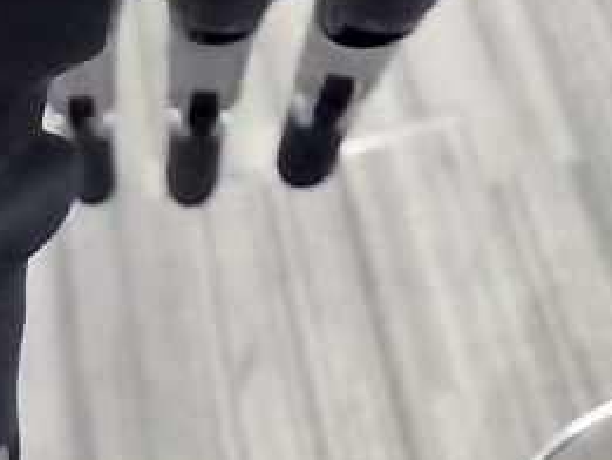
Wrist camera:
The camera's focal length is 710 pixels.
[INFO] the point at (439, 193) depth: 73.7 centimetres
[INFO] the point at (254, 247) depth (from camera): 73.4 centimetres
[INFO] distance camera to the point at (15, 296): 6.5 centimetres
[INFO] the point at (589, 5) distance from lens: 79.4 centimetres
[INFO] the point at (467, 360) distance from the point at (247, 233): 24.3 centimetres
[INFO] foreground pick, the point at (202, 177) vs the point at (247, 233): the point at (202, 177)
